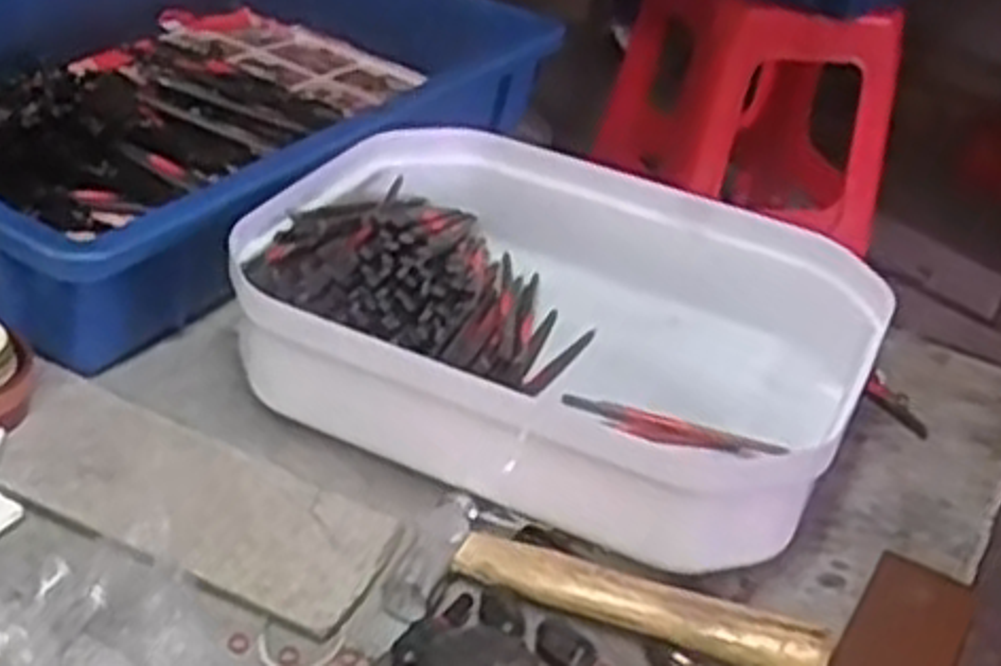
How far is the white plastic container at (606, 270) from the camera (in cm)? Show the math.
Opposite edges: (250, 211), (840, 448)
Real size ≈ 29.0 cm
Size in pixels = √((840 - 250)² + (448 - 211)²) = 636 px
Focal length ≈ 1330 px
Distance = focal length × real size / size in pixels = 1330 × 29.0 / 636 = 60.6 cm
